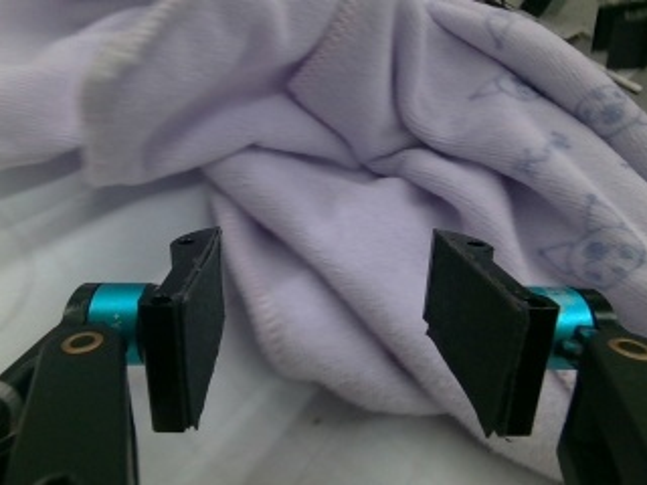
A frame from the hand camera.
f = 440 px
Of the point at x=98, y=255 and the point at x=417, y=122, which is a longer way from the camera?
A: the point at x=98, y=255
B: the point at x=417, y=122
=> B
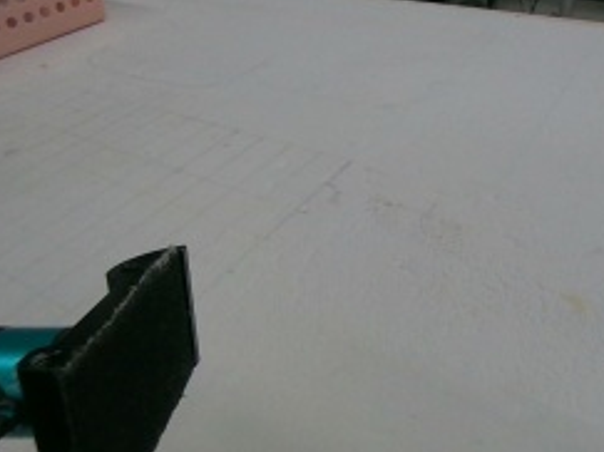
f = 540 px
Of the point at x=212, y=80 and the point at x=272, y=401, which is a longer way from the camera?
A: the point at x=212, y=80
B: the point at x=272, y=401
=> A
